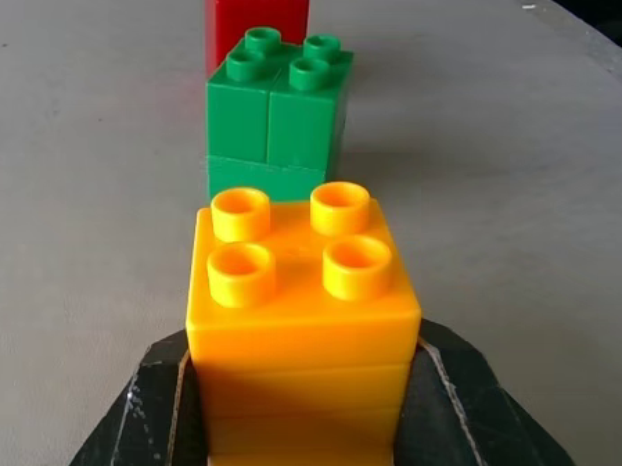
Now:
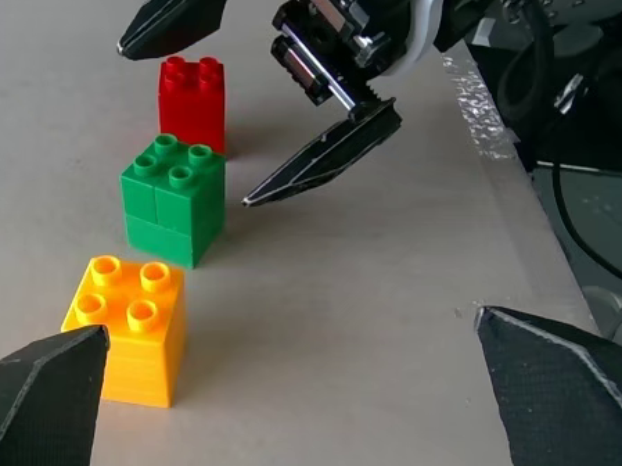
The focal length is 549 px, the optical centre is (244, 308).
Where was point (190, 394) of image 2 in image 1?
hidden
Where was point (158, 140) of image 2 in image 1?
[251, 35]
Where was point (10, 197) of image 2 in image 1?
[6, 162]
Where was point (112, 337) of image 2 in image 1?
[309, 316]
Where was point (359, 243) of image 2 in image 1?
[531, 180]
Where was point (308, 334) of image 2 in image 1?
[536, 304]
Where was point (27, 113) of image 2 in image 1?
[8, 68]
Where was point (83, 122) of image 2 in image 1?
[91, 73]
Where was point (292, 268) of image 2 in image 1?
[460, 217]
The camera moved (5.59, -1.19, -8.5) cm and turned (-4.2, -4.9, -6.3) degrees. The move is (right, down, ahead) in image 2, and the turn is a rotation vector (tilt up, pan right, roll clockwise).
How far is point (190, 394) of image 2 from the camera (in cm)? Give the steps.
Match in image 1: hidden, so can't triangulate
Depth by eye: about 18.8 cm
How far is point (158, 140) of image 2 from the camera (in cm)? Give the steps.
Match in image 1: (251, 35)
Lens distortion: small
Corrected for the turn = (251, 35) rotated by (4.2, 4.9, 6.3) degrees = (333, -14)
Parallax in x = 333 - 158 = 175 px
Pixels from centre = 333 - 244 = 89 px
Depth = (focal length * move right - pixels from centre * move ahead) / parallax = (549 * 5.59 - 89 * (-8.5)) / 175 = (3068.91 - (-756.5)) / 175 = 3825.41 / 175 = 21.9 cm
